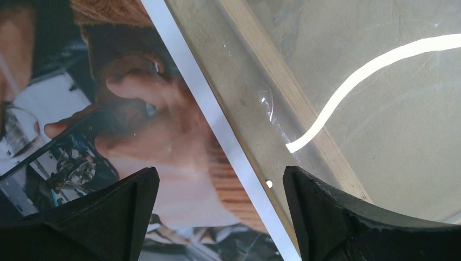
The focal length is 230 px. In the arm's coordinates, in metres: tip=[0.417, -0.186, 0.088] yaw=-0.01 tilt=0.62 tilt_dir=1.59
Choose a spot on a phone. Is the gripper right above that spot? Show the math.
Phone: pixel (66, 171)
Going straight down, the gripper lands at: (226, 145)
Offset right in the picture ≈ -0.151 m
Offset up in the picture ≈ -0.028 m
Picture right, in the arm's axes = (cos(yaw), sin(yaw)) = (cos(-0.01), sin(-0.01)) = (1.000, -0.010)
Picture up, in the arm's axes = (-sin(yaw), cos(yaw)) = (0.010, 1.000)
Move = offset right × picture right + offset up × picture up = -0.151 × (1.000, -0.010) + (-0.028) × (0.010, 1.000) = (-0.151, -0.026) m
Target = tip + move = (0.417, -0.186) + (-0.151, -0.026) = (0.266, -0.212) m
Distance to move = √((-0.151)² + (-0.026)²) = 0.153 m
Lined up (within 0.02 m)? 0.153 ≥ 0.02, so no
